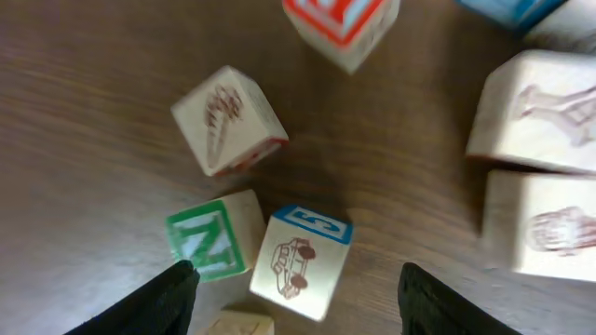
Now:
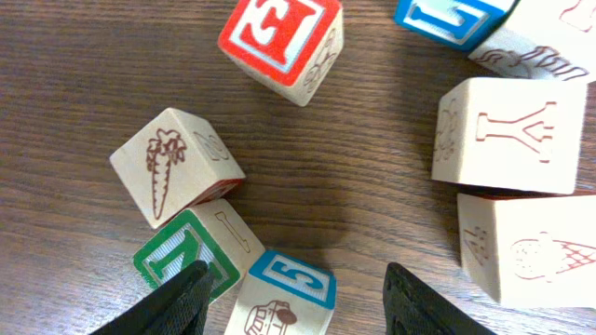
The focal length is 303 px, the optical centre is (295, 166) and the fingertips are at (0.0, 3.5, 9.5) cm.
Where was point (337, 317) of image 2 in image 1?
[357, 270]
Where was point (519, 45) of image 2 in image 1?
[577, 27]
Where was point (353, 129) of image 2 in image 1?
[396, 100]
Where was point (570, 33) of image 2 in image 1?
out of view
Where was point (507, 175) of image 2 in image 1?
[543, 151]
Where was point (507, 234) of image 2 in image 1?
[532, 207]
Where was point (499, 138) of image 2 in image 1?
[542, 115]
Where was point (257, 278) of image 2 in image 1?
[280, 220]
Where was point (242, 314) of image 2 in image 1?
[268, 252]
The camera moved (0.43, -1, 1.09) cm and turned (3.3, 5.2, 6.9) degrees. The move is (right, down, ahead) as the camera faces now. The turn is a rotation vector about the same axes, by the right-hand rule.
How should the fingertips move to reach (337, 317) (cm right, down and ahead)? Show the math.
In image 1: (357, 270)
Lens distortion: small
Without the rotation = (357, 270) rotated by (-3.3, -5.2, -6.9) degrees = (343, 281)
Disparity in y = 281 − 317 = -36 px
Pixels from centre = 281 − 166 = 115 px
Depth = (focal length × move down − pixels from centre × move ahead) ÷ disparity = (303 × (-1) − 115 × 1.09) ÷ (-36) = (-303 − 125.35) ÷ (-36) = -428.35 ÷ (-36) = 11.9 cm
Right of the camera = (x − centre x) × depth ÷ focal length = (337 − 295) × 11.9 ÷ 303 = 1.6 cm
Down from the camera = (y − centre y) × depth ÷ focal length = (317 − 166) × 11.9 ÷ 303 = 5.9 cm
Offset = (right, down, depth) − fingertips = (1.6, 5.9, 11.9) − (0.0, 3.5, 9.5) = (1.6, 2.4, 2.4) cm
Between the fingers? no
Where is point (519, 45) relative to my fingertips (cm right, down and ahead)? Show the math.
In image 1: (577, 27)
Lens distortion: small
Without the rotation = (577, 27) rotated by (-3.3, -5.2, -6.9) degrees = (508, 29)
Disparity in y = 29 − 45 = -16 px
Pixels from centre = 29 − 166 = -137 px
Depth = (focal length × move down − pixels from centre × move ahead) ÷ disparity = (303 × (-1) − (-137) × 1.09) ÷ (-16) = (-303 − (-149.33)) ÷ (-16) = -153.67 ÷ (-16) = 9.6 cm
Right of the camera = (x − centre x) × depth ÷ focal length = (519 − 295) × 9.6 ÷ 303 = 7.1 cm
Down from the camera = (y − centre y) × depth ÷ focal length = (45 − 166) × 9.6 ÷ 303 = -3.8 cm
Offset = (right, down, depth) − fingertips = (7.1, -3.8, 9.6) − (0.0, 3.5, 9.5) = (7.1, -7.3, 0.1) cm
Between the fingers? no
